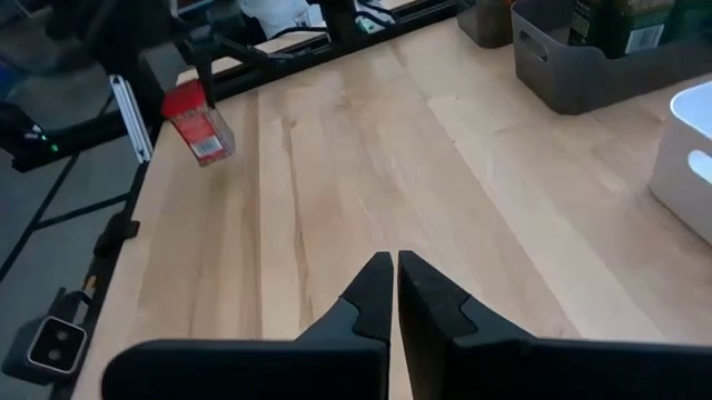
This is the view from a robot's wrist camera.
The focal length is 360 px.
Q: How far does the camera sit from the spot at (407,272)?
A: 8.6cm.
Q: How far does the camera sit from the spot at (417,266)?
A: 9.1cm.
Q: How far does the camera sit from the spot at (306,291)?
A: 33.1cm.
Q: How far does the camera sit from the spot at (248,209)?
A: 42.6cm.
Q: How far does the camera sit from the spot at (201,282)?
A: 37.1cm.
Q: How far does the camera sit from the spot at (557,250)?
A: 29.4cm.
